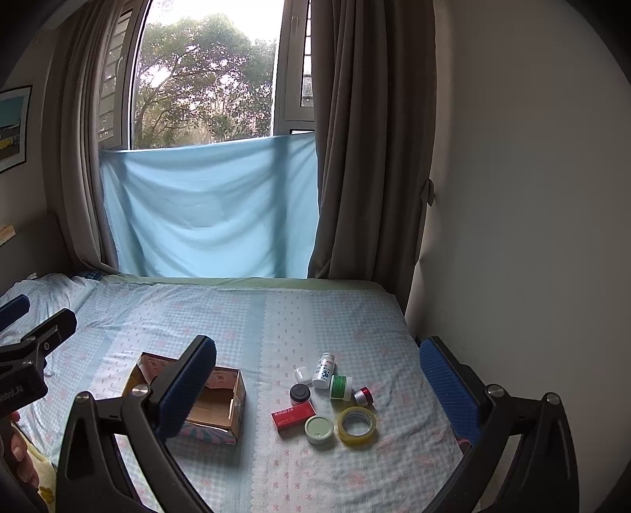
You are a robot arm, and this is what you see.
Operator: What's the depth to pixel x=456, y=145?
Robot: 68.6 cm.
Operator: In three-dimensional space, how far apart are pixel x=366, y=439 and pixel x=486, y=233?
Robot: 66.1 cm.
Operator: Could you check if pixel x=245, y=343 is closer to the camera than 34 cm? Write 1 for yes and 0 for no.
Robot: 0
Operator: Compare the depth of pixel x=486, y=233 and pixel x=366, y=439; which is closer to the camera?
Robot: Pixel x=366, y=439.
Operator: Which has the larger distance to the camera, pixel x=182, y=402 or pixel x=149, y=380?
Robot: Pixel x=149, y=380.
Operator: Pixel x=495, y=249 — depth?
Robot: 55.8 cm.
